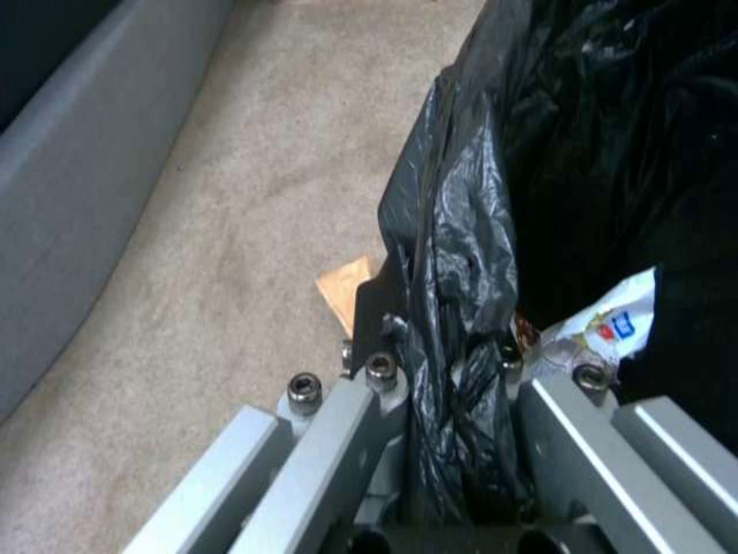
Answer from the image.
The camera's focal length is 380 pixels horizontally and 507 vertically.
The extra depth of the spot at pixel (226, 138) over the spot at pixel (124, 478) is 247 mm.
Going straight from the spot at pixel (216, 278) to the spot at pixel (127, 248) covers 170 mm.
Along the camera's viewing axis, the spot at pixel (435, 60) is 687 mm out.
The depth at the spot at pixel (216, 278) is 517 mm.
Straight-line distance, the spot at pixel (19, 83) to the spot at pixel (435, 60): 606 mm.
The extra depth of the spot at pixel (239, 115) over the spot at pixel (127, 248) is 114 mm.
